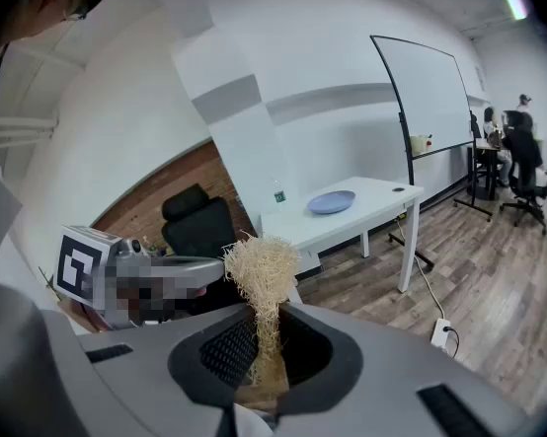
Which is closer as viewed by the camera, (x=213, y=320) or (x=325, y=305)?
(x=213, y=320)

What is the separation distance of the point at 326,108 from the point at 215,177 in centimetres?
108.2

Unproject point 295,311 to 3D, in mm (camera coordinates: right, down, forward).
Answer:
(14, 57, 82)

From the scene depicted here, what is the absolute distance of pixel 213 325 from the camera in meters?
0.063

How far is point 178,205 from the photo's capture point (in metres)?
0.888

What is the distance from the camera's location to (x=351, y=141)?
1.141 metres

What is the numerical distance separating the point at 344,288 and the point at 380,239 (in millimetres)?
792

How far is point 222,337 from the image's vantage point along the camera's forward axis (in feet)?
0.192

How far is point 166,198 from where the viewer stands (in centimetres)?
115.3

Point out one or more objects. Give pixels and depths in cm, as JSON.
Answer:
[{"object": "plate", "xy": [332, 202], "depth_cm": 79.6}]

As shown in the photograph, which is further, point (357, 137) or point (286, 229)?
point (357, 137)

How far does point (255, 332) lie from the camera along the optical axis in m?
0.087

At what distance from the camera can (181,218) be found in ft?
3.005

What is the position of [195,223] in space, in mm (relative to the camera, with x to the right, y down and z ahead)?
(-524, 30, 940)

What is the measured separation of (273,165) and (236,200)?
0.462m

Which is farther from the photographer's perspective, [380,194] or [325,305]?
[325,305]

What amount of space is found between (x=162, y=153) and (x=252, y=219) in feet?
2.854

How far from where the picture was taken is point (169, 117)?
869 millimetres
